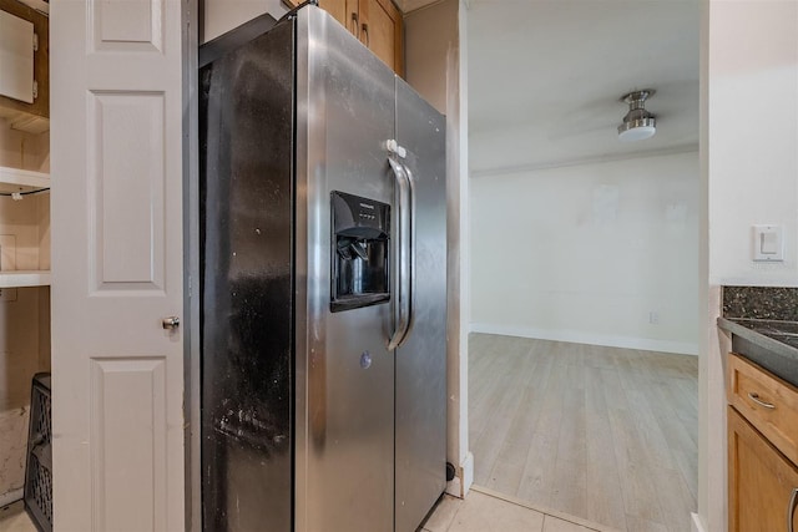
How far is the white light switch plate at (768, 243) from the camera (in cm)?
108.4
